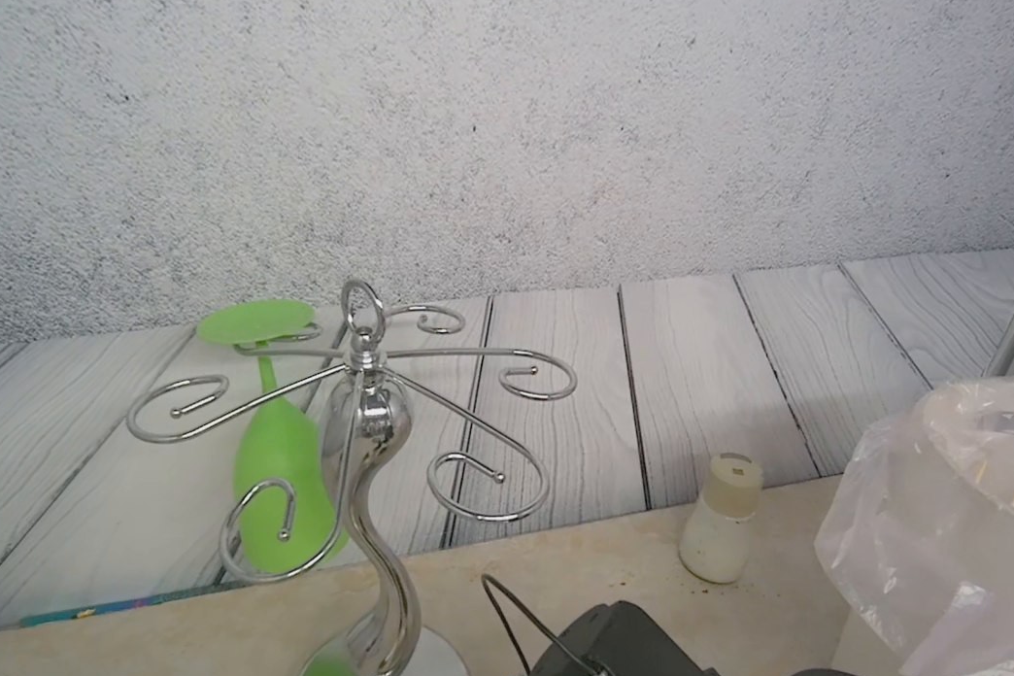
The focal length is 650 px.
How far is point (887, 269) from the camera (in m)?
0.654
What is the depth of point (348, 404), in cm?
35.2
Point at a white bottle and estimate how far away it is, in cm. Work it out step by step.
Location: (713, 550)
Edge pixels: (705, 580), (738, 454)
Apparent size = sqrt((738 - 705)^2 + (580 - 454)^2) = 130 px
Physical size: about 11.8 cm
Distance = focal length * physical size / apparent size = 650 * 11.8 / 130 = 59.0 cm
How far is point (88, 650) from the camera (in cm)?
54.8
